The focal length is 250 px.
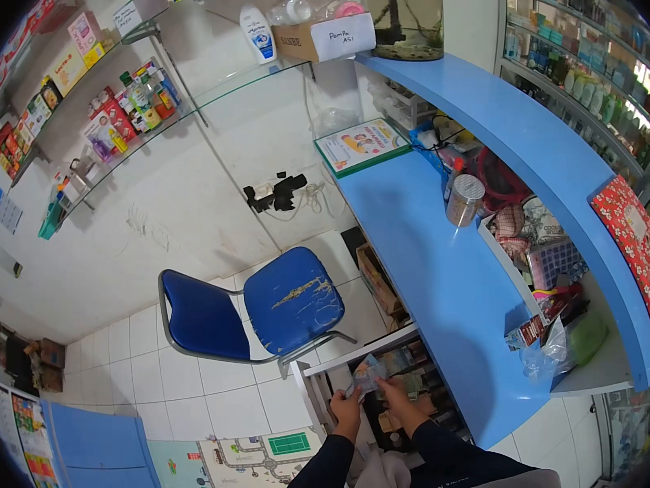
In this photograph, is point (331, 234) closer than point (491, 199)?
No

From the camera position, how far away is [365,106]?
936 mm

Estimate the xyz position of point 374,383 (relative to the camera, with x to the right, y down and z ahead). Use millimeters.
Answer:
(124, 356, 559)

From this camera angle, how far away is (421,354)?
640 mm

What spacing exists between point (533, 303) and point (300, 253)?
88.4cm

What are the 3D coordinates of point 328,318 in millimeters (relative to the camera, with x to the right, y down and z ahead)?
(10, 273, 892)

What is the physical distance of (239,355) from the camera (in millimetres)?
833

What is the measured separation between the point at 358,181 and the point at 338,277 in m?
0.758

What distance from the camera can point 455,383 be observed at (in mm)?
456

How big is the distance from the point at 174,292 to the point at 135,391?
5.509 ft

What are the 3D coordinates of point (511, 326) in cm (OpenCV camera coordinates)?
(47.3, 20.9, 48.2)

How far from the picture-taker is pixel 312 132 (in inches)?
39.60

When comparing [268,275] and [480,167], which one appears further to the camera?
[268,275]

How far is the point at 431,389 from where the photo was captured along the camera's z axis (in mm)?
566

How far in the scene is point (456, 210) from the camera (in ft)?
2.028

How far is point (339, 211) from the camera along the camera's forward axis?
4.437 ft

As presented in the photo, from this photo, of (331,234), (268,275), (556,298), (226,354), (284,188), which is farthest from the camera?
(331,234)

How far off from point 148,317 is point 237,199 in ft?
4.516

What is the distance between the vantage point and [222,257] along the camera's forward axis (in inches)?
58.32

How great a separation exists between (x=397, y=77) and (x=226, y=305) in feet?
3.328

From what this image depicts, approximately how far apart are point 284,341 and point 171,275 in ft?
1.605

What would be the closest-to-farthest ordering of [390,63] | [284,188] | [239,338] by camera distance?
[390,63] < [239,338] < [284,188]

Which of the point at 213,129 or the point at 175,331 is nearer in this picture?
the point at 175,331
